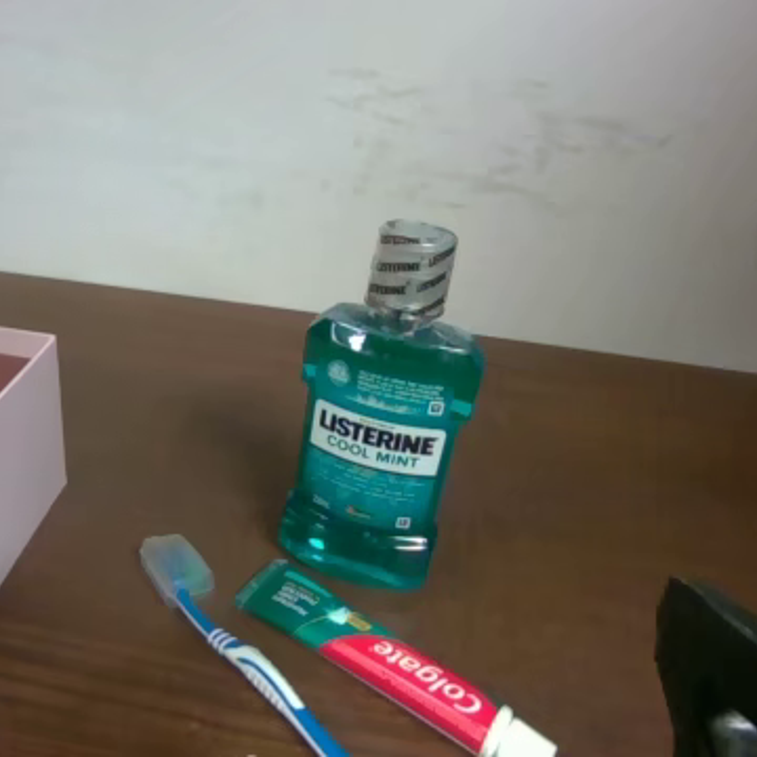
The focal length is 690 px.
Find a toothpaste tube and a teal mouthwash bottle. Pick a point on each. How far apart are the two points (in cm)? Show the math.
Toothpaste tube: at (282, 598), depth ≈ 31.2 cm
Teal mouthwash bottle: at (392, 360), depth ≈ 27.7 cm
Difference across the image ≈ 11.7 cm
Depth difference = 31.2 − 27.7 = 3.5 cm
Straight-line distance = √(difference across the image² + depth difference²) = √(11.7² + 3.5²) = 12.2 cm
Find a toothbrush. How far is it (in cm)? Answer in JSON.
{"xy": [171, 560], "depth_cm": 32.8}
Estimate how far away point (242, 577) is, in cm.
33.6
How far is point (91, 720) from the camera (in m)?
0.263
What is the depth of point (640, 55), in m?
0.510
